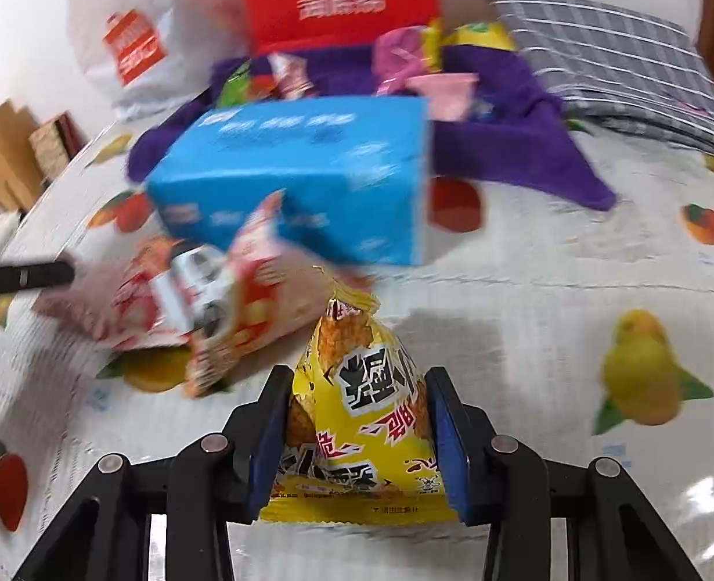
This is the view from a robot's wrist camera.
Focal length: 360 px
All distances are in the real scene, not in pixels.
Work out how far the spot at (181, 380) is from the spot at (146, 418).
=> 27 millimetres
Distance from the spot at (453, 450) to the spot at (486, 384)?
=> 70 millimetres
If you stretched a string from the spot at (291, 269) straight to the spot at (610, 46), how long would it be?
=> 475 millimetres
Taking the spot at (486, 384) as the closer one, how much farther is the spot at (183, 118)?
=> 140 millimetres
